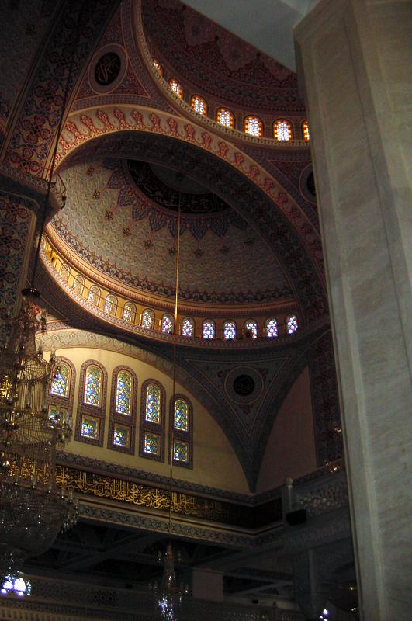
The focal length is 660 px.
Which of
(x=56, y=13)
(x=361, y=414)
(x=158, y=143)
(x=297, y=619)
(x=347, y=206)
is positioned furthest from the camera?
(x=297, y=619)

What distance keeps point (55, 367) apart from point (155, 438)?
4956 mm

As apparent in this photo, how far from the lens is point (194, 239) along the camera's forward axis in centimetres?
1170

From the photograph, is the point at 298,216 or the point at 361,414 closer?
the point at 361,414

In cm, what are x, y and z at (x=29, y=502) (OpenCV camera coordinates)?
(-137, 148, 509)

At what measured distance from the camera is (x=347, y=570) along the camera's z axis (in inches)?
267

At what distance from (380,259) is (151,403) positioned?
883 cm

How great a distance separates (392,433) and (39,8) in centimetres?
622

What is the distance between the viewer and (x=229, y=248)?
11750 millimetres

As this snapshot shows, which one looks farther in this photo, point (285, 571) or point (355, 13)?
point (285, 571)

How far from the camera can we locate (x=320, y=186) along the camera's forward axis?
239 centimetres

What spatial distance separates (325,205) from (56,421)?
3788 mm

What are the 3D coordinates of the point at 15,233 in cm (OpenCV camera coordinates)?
(-185, -75, 639)

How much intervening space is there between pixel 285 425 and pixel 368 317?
28.7ft

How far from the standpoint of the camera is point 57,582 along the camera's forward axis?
9.33 metres

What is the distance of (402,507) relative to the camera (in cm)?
171

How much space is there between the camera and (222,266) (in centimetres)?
1184

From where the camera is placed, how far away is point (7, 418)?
200 inches

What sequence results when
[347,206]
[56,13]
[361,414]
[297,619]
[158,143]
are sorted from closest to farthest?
[361,414], [347,206], [56,13], [158,143], [297,619]

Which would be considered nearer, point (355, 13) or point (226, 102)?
point (355, 13)

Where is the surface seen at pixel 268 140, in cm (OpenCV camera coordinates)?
(92, -250, 973)

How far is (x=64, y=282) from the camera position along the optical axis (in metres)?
9.73

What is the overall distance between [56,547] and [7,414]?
17.4ft
